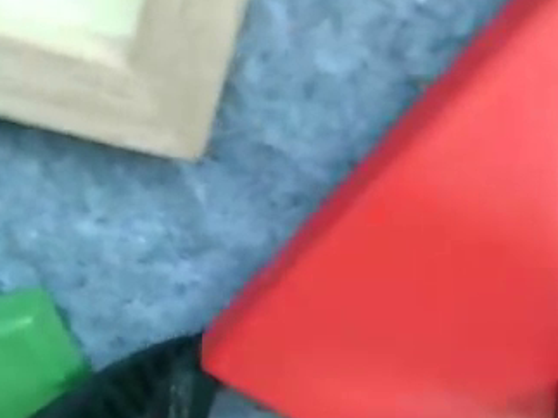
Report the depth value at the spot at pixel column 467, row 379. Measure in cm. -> 10.5 centimeters
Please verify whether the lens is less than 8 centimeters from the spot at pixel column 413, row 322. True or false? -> false
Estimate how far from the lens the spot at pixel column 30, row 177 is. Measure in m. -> 0.098 meters
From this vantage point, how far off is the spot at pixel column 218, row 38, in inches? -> 3.2 inches
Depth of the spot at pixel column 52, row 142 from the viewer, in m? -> 0.095 meters
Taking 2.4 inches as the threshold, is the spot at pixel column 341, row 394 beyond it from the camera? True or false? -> true
